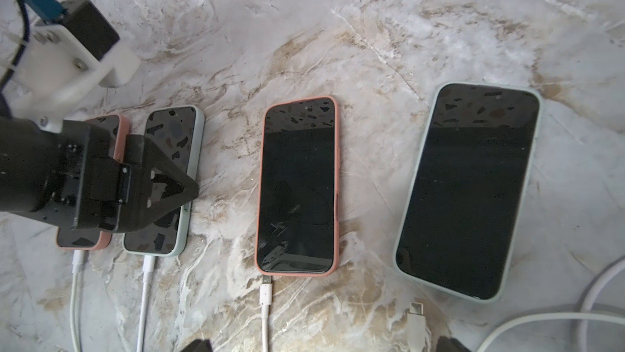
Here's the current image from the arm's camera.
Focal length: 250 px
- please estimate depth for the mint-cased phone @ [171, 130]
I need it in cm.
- Approximately 26.0 cm
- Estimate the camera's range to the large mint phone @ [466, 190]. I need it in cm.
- Approximately 17.7 cm
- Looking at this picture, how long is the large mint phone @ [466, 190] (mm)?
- Approximately 148 mm
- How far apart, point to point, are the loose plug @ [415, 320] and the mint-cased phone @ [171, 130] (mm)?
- Approximately 284 mm
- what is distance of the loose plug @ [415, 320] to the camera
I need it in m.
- Approximately 0.155 m
